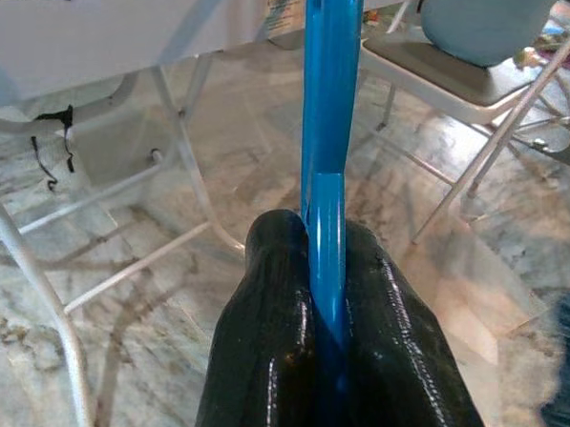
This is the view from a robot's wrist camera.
point (180, 151) depth (from camera): 78.4 cm
point (490, 242) camera depth: 113.2 cm
depth of point (162, 296): 86.5 cm
